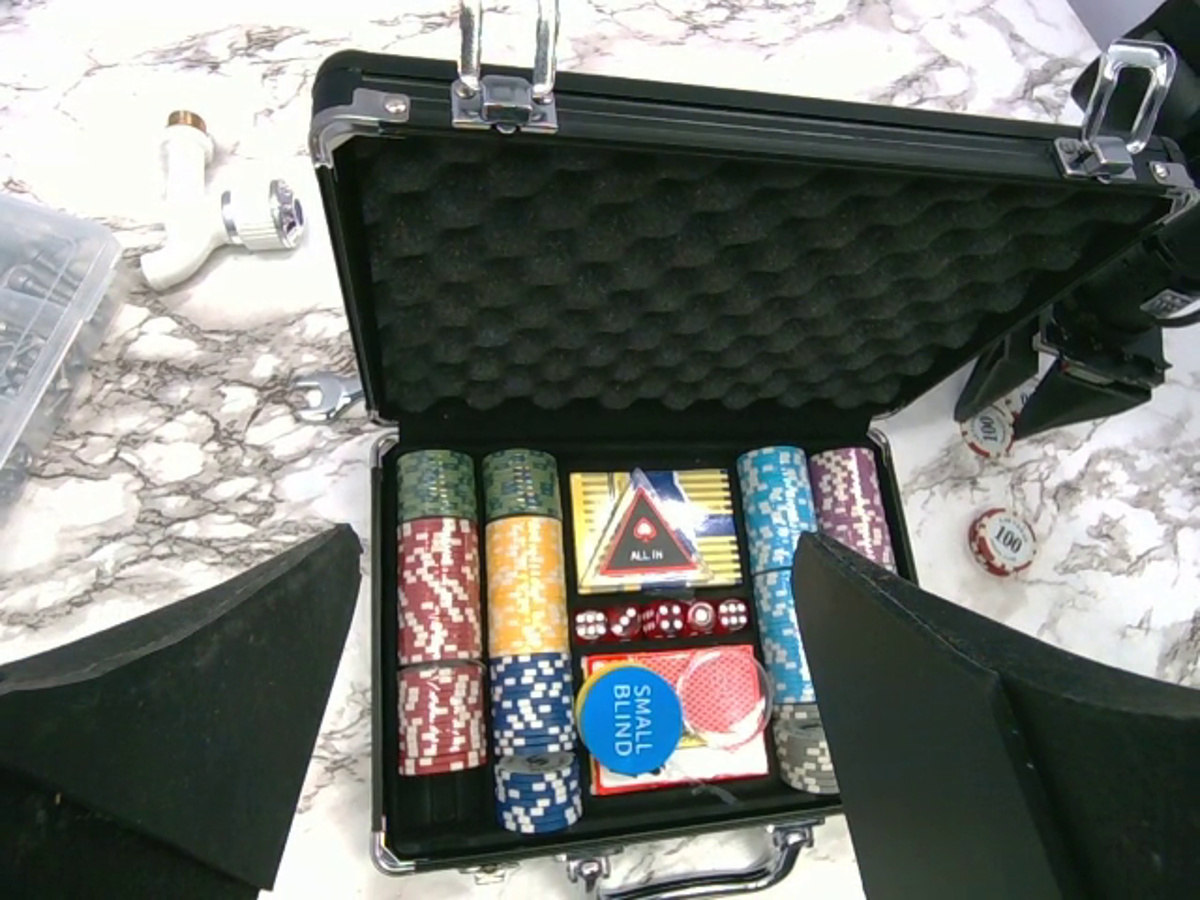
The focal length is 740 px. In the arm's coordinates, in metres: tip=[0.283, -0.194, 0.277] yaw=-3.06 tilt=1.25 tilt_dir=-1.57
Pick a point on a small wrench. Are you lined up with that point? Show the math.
Small wrench: pixel (340, 389)
Spot straight below the gripper: (491, 660)
Error right in the image ~ -0.090 m
Error up in the image ~ 0.150 m
Image right, in the arm's axes = (cos(yaw), sin(yaw)) = (cos(-3.06), sin(-3.06)) = (-0.997, -0.082)
Image up, in the arm's axes = (-sin(yaw), cos(yaw)) = (0.082, -0.997)
Move = error right * image right + error up * image up = -0.090 * (-0.997, -0.082) + 0.150 * (0.082, -0.997) = (0.102, -0.142) m
Goal = tip + move = (0.283, -0.194) + (0.102, -0.142) = (0.385, -0.336) m
Length of the move = sqrt(0.102**2 + (-0.142)**2) = 0.175 m
Lined up (within 0.02 m)? 0.175 >= 0.02, so no
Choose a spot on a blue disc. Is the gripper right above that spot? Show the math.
Blue disc: pixel (630, 717)
Spot straight below the gripper: (491, 660)
Error right in the image ~ 0.068 m
Error up in the image ~ -0.026 m
Image right, in the arm's axes = (cos(yaw), sin(yaw)) = (cos(-3.06), sin(-3.06)) = (-0.997, -0.082)
Image up, in the arm's axes = (-sin(yaw), cos(yaw)) = (0.082, -0.997)
Move = error right * image right + error up * image up = 0.068 * (-0.997, -0.082) + (-0.026) * (0.082, -0.997) = (-0.070, 0.020) m
Goal = tip + move = (0.283, -0.194) + (-0.070, 0.020) = (0.213, -0.174) m
Length of the move = sqrt((-0.070)**2 + 0.020**2) = 0.073 m
Lined up (within 0.02 m)? 0.073 >= 0.02, so no
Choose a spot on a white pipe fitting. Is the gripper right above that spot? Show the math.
White pipe fitting: pixel (255, 220)
Spot straight below the gripper: (491, 660)
Error right in the image ~ -0.141 m
Error up in the image ~ 0.233 m
Image right, in the arm's axes = (cos(yaw), sin(yaw)) = (cos(-3.06), sin(-3.06)) = (-0.997, -0.082)
Image up, in the arm's axes = (-sin(yaw), cos(yaw)) = (0.082, -0.997)
Move = error right * image right + error up * image up = -0.141 * (-0.997, -0.082) + 0.233 * (0.082, -0.997) = (0.160, -0.221) m
Goal = tip + move = (0.283, -0.194) + (0.160, -0.221) = (0.443, -0.415) m
Length of the move = sqrt(0.160**2 + (-0.221)**2) = 0.273 m
Lined up (within 0.02 m)? 0.273 >= 0.02, so no
